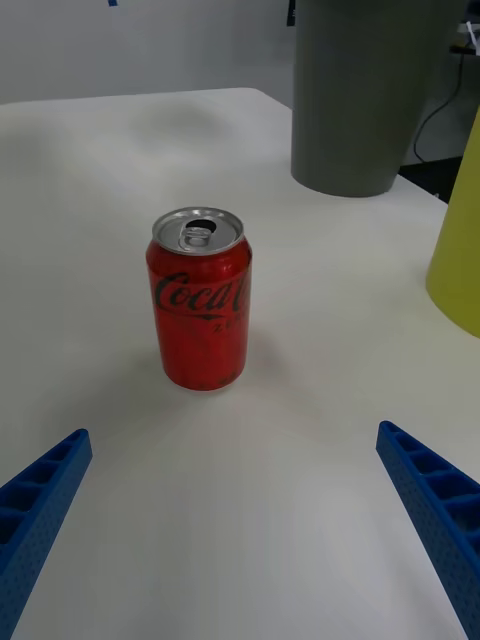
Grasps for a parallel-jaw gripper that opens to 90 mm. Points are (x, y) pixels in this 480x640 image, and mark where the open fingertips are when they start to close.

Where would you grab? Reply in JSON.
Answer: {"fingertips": [[131, 274], [267, 273]]}

